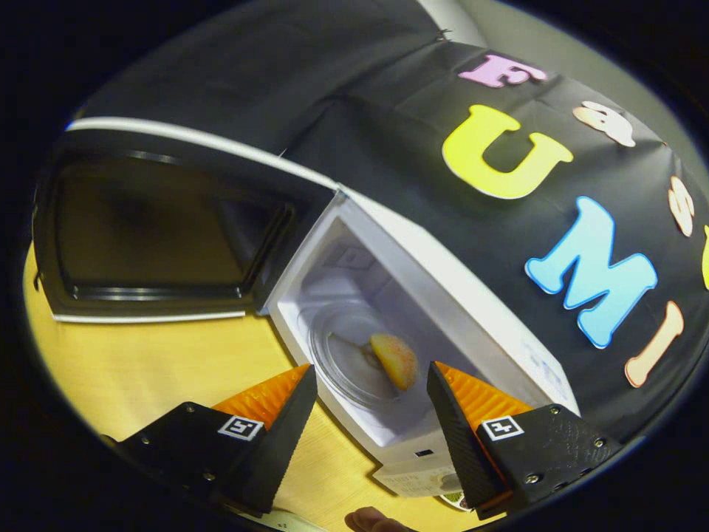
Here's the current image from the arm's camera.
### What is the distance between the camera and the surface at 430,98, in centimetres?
About 57.7 centimetres

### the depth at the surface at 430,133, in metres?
About 0.572 metres

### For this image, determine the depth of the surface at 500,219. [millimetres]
About 470 millimetres

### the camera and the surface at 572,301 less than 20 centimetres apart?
No

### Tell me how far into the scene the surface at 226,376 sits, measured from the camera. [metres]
About 0.210 metres

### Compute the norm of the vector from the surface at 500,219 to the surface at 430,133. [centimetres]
About 35.9 centimetres

